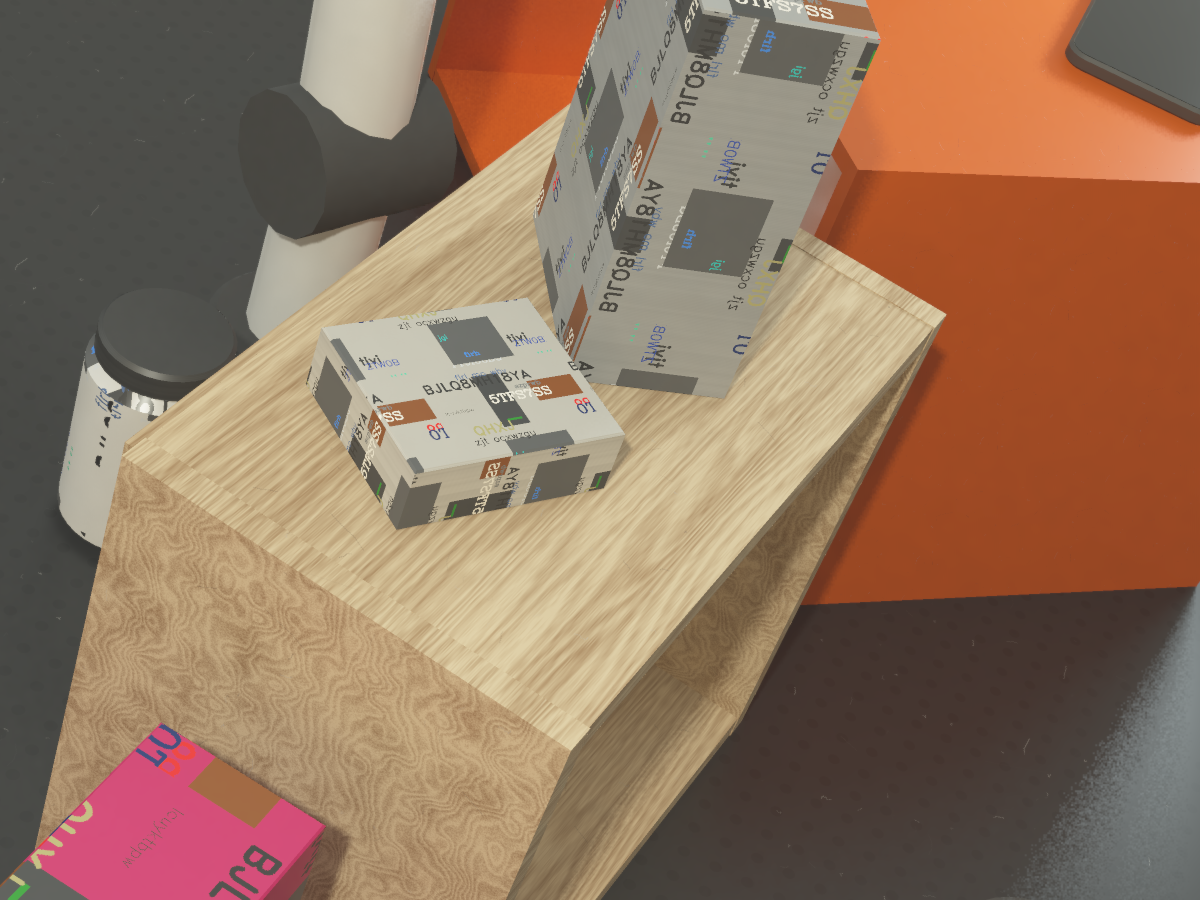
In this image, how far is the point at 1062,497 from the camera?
120.6 centimetres

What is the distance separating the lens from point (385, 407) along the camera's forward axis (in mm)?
791

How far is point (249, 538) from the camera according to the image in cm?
76.9

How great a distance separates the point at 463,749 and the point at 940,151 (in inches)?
15.23

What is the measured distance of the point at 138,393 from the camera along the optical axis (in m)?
1.03

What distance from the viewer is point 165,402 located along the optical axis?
3.392 ft

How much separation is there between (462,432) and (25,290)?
1.581ft

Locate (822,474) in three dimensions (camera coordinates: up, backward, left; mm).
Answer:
(-10, -1023, -94)

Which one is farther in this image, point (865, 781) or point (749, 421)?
point (865, 781)

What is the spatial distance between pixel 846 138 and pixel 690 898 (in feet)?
1.09

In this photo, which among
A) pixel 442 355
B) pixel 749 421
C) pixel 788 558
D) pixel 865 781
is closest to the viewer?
pixel 442 355

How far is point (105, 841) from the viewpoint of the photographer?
721 mm

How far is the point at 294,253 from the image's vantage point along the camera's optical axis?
1135 millimetres

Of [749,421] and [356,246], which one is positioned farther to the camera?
[356,246]

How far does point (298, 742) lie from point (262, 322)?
0.40 metres

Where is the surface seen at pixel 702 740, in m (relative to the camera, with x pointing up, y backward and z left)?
(-0.132, -1.100, -0.046)

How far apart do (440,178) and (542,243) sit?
217 millimetres

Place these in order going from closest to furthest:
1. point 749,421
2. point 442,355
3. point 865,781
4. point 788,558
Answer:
1. point 442,355
2. point 749,421
3. point 788,558
4. point 865,781

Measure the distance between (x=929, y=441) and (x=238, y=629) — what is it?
1.462 feet

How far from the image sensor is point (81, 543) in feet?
3.59

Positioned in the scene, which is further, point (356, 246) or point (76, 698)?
point (356, 246)

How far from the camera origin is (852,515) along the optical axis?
116.3cm

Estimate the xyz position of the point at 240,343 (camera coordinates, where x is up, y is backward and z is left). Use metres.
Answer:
(0.051, -1.169, 0.173)
